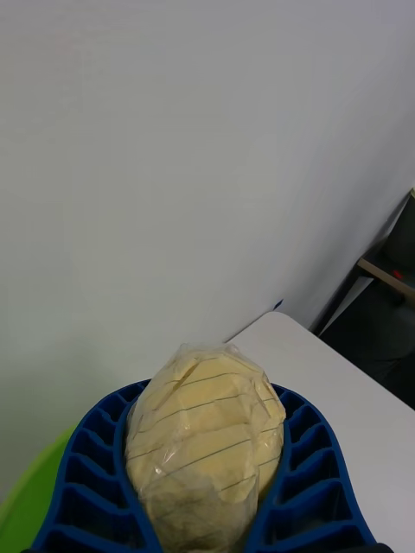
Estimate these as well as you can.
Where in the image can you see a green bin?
(22, 502)
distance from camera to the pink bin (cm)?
not in this picture
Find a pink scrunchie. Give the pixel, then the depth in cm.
not in view
